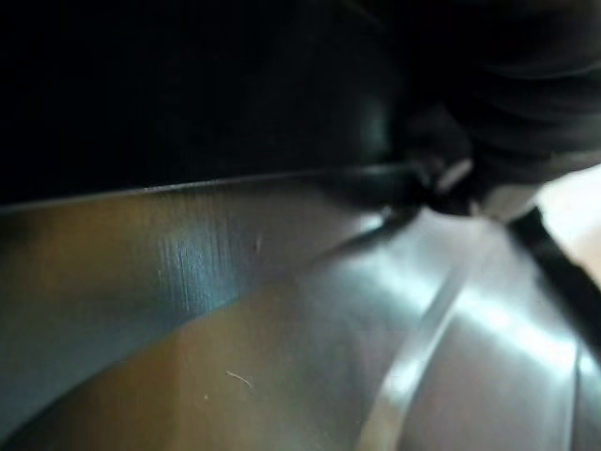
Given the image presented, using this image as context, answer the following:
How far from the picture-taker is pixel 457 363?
0.452 ft

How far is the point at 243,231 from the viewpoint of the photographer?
0.092m

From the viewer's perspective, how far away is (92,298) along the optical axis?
0.201 ft

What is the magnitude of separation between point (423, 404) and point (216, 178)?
125 millimetres

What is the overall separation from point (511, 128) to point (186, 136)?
12.3 cm

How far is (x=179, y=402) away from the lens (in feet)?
0.249

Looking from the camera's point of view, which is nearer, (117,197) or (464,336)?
(117,197)

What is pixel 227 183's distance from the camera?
0.287 ft

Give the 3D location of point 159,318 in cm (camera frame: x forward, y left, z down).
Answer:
(7.0, 3.7, 2.1)

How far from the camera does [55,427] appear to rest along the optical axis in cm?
6.4

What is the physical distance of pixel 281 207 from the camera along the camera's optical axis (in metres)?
0.105

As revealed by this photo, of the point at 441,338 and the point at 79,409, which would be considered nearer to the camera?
the point at 79,409

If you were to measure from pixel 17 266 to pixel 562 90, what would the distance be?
15.0 centimetres

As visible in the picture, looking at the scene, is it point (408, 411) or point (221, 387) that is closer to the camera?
point (221, 387)

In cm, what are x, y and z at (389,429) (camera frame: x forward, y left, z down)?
(11.3, -3.2, 7.8)

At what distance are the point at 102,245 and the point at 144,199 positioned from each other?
0.014 meters

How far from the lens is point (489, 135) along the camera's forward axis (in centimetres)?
12.3

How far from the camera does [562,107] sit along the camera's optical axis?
0.092m

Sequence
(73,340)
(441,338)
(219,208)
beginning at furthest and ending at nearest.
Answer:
(441,338)
(219,208)
(73,340)

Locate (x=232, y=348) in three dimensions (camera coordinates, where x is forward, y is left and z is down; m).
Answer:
(0.087, 0.023, 0.035)

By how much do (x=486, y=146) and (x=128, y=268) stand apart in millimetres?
146

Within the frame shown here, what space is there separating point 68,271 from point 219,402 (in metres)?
0.053

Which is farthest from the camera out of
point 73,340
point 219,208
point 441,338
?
point 441,338
